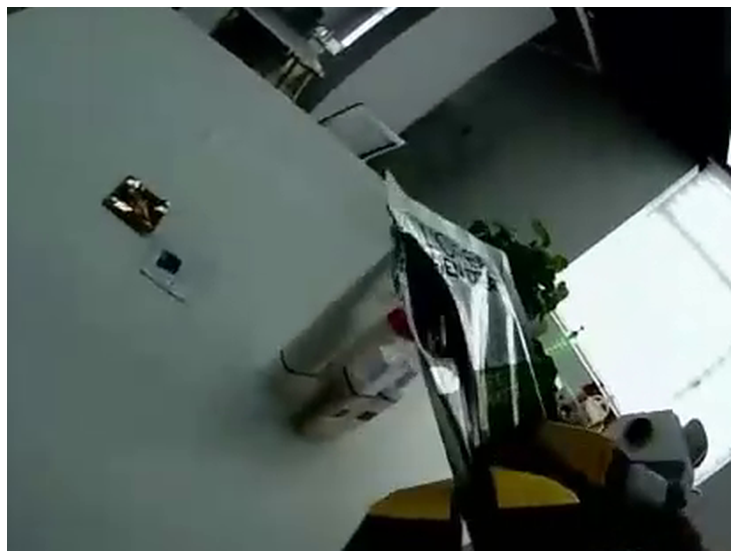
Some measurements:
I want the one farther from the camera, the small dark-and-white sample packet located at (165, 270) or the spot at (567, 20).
the spot at (567, 20)
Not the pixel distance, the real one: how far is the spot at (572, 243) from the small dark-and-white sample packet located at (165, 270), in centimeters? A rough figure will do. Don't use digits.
two hundred seventy-three centimetres
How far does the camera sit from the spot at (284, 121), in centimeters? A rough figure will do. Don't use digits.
ninety centimetres
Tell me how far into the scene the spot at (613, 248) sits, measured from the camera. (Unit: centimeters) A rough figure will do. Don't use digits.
two hundred twenty-nine centimetres
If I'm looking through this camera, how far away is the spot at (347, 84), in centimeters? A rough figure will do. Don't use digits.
two hundred sixty-seven centimetres
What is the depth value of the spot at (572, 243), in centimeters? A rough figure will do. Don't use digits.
two hundred forty-six centimetres
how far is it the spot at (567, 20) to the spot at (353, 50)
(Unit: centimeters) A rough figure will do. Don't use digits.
two hundred three centimetres
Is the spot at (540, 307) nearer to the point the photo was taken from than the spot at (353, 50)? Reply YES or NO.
YES
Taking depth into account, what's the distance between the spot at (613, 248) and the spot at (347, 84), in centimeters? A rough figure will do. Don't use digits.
two hundred thirty-nine centimetres
